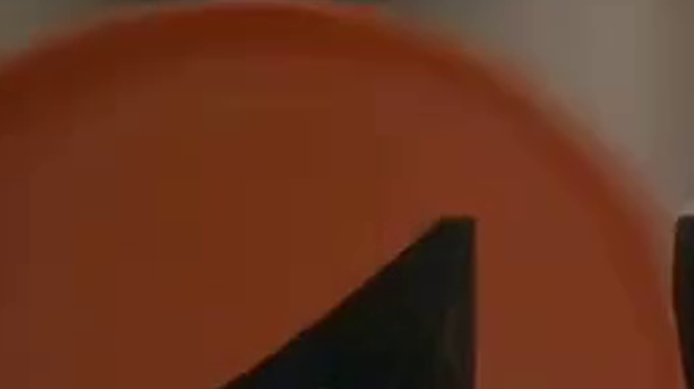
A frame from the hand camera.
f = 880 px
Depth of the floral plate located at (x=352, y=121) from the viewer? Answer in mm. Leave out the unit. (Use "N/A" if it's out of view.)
N/A
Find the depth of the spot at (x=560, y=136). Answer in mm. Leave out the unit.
217
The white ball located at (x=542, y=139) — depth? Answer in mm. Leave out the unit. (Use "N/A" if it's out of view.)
N/A
